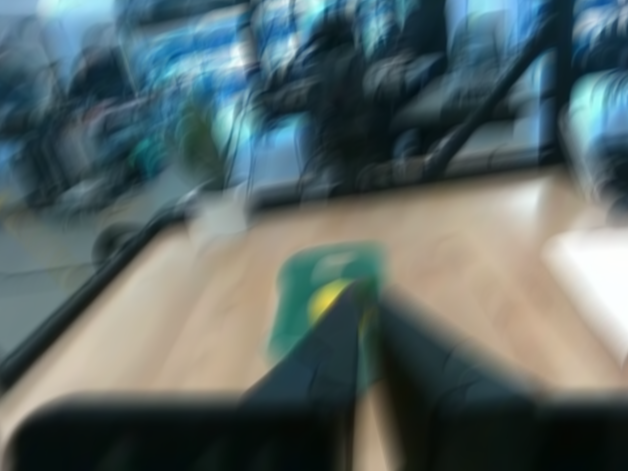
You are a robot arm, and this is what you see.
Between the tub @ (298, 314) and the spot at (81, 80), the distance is 437.6 cm.
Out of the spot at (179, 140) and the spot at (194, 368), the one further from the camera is the spot at (179, 140).
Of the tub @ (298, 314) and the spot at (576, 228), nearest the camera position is the tub @ (298, 314).
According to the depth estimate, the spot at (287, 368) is 6.6 cm from the camera.
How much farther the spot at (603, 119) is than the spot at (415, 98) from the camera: 188.3 cm.
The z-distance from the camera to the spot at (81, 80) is 395.7 cm.
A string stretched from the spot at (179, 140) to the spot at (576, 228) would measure 56.7 cm.
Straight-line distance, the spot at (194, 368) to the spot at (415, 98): 107.1 cm.
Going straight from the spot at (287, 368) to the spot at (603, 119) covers 387.9 cm.
